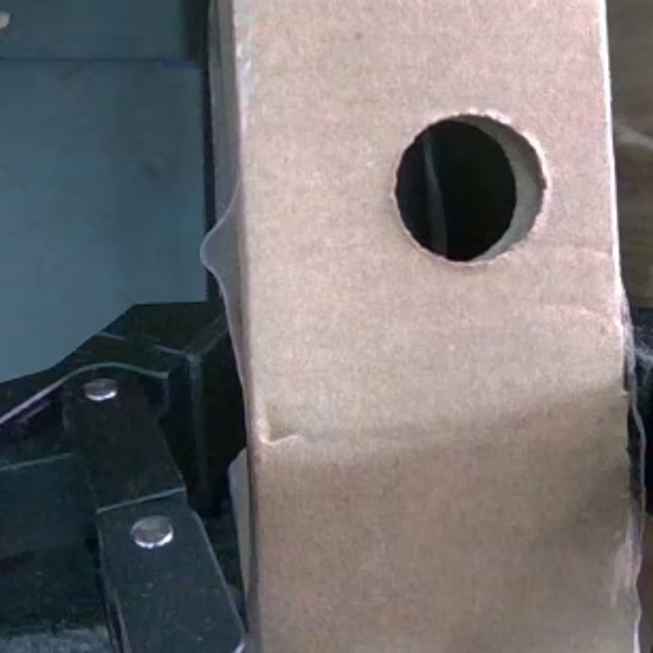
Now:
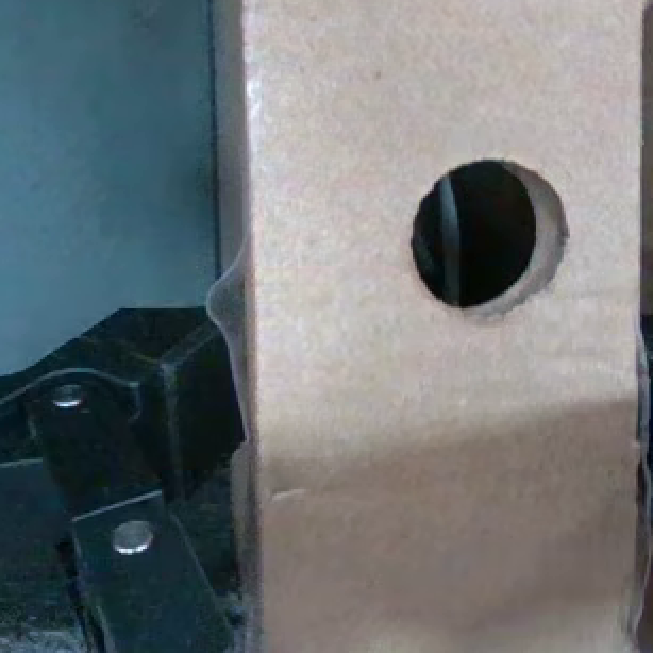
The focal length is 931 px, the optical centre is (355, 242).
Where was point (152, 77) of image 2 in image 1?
[159, 214]
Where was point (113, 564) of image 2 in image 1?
on the gripper
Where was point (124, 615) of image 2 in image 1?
on the gripper
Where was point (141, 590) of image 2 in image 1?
on the gripper
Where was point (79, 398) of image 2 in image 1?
on the gripper
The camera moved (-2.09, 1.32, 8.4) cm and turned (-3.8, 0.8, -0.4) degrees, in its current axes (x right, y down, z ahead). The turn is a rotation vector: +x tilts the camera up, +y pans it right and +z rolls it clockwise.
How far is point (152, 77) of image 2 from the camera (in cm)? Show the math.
In image 1: (159, 214)
Lens distortion: small
Corrected for the turn = (159, 214) rotated by (3.8, -0.8, 0.4) degrees = (145, 150)
Parallax in y = 150 - 77 = 73 px
Pixels from centre = 150 - 242 = -92 px
Depth = (focal length · move down - pixels from centre · move ahead) / parallax = (931 · 1.32 - (-92) · 8.4) / 73 = (1228.92 - (-772.8)) / 73 = 2001.72 / 73 = 27.4 cm
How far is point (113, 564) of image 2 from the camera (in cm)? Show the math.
In image 1: it moves with the camera, so can't triangulate
Depth by eye ≈ 8.4 cm
